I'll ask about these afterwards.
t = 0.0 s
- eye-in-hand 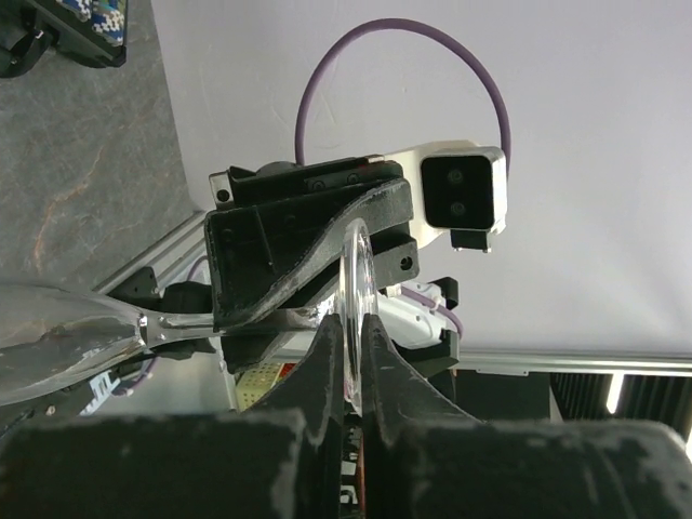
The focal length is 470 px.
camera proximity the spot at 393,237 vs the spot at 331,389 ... The spot at 331,389.
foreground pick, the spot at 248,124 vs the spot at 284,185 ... The spot at 284,185.
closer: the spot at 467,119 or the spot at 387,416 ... The spot at 387,416.
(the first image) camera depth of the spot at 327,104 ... 743mm.
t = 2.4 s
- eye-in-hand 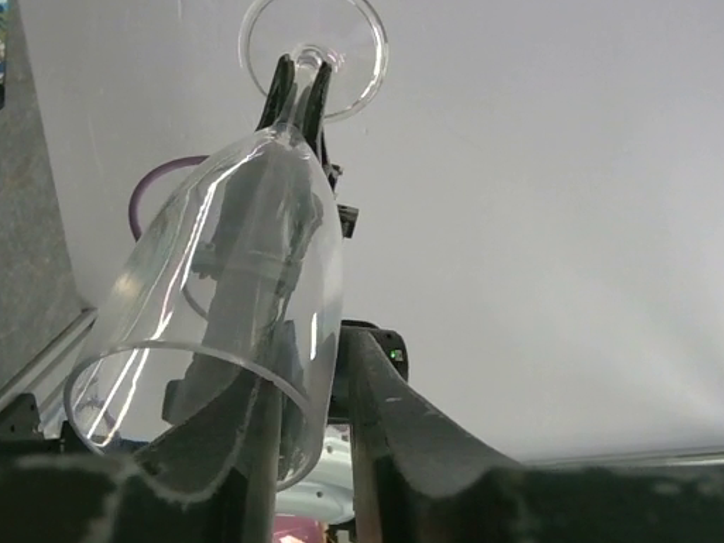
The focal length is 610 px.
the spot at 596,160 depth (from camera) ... 756mm.
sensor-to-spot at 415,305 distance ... 793mm.
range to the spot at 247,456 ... 76mm.
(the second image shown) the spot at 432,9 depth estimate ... 695mm.
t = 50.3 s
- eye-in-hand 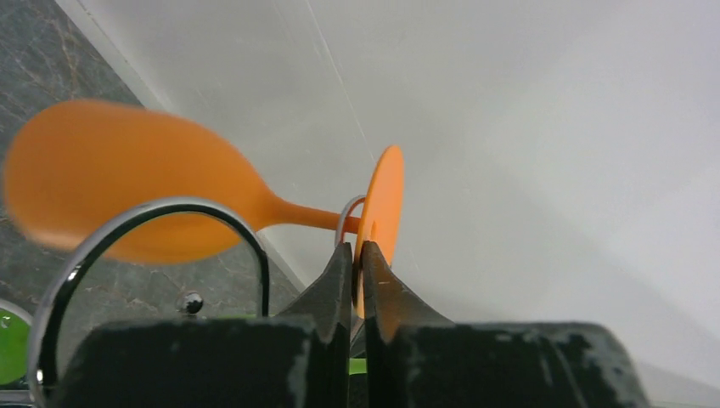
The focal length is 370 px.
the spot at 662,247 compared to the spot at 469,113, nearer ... The spot at 469,113.
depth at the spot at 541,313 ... 644mm.
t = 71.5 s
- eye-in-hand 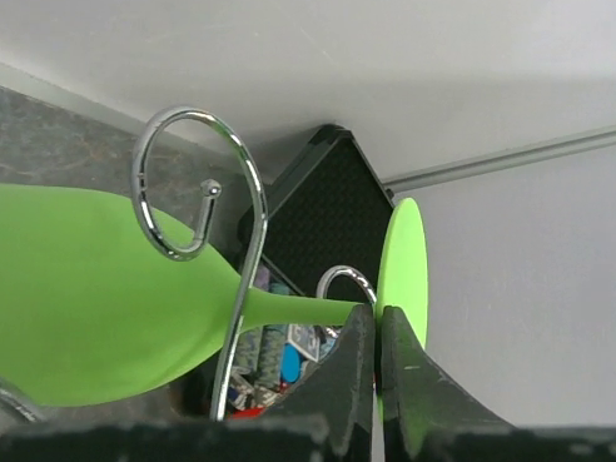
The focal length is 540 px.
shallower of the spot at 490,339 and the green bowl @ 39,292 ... The green bowl @ 39,292.
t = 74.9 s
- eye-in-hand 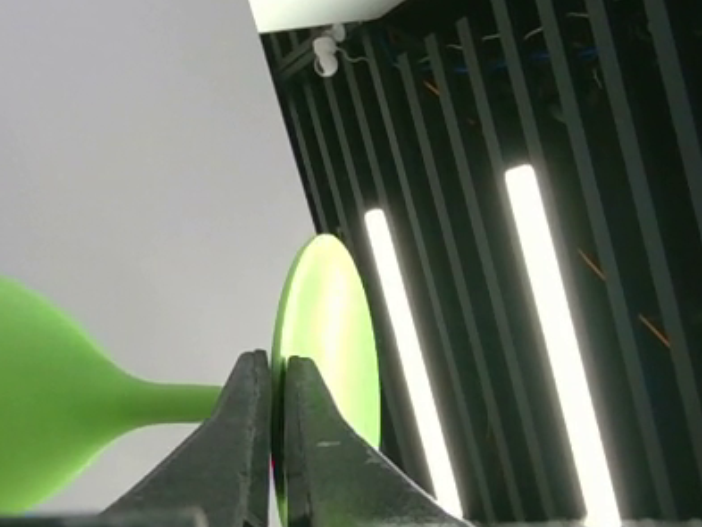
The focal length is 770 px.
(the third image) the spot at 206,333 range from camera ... 33mm.
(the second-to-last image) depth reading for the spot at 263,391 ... 665mm.
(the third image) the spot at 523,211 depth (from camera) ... 484mm.
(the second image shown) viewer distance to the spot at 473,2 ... 696mm.
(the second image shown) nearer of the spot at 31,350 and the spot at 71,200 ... The spot at 31,350.
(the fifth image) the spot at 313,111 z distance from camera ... 2933mm.
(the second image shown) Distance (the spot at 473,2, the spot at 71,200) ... 526mm.
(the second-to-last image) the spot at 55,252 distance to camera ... 161mm.
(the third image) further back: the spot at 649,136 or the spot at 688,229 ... The spot at 688,229.
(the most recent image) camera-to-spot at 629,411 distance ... 2114mm.
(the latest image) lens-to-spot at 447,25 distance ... 2332mm.
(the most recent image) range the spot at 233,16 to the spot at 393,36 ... 1638mm.
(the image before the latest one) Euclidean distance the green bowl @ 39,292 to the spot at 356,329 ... 92mm.
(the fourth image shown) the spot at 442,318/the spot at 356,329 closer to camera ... The spot at 356,329.
